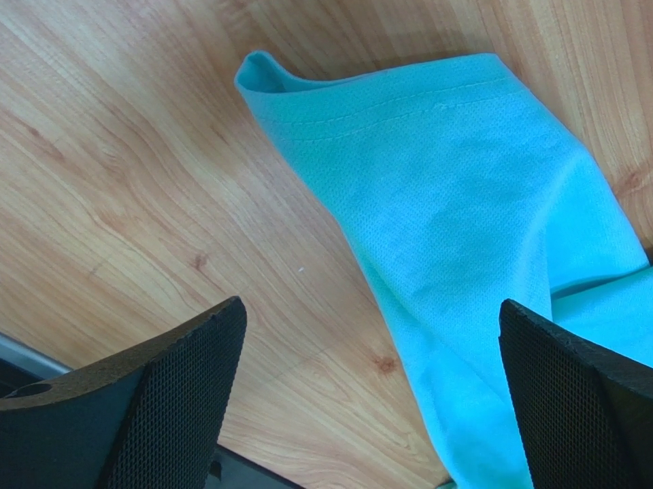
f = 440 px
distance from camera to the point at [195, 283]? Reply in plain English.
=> Roughly 21.3cm.
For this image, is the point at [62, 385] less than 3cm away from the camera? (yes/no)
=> No.
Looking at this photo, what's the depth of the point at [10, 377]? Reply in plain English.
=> The point at [10, 377] sits about 21.6cm away.
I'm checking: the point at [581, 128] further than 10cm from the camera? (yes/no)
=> Yes.
